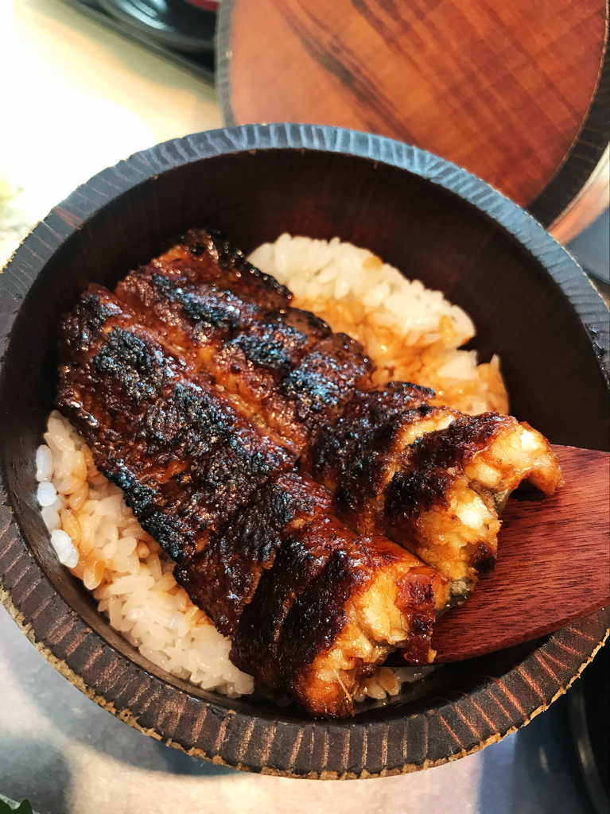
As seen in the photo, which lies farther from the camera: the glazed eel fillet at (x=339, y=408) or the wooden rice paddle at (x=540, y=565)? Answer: The glazed eel fillet
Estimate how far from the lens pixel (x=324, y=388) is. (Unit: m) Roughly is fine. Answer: 0.17 m
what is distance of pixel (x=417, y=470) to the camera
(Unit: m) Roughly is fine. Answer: 0.15 m
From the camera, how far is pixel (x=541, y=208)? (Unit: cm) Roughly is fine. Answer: 22 cm
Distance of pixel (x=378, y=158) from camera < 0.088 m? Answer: No
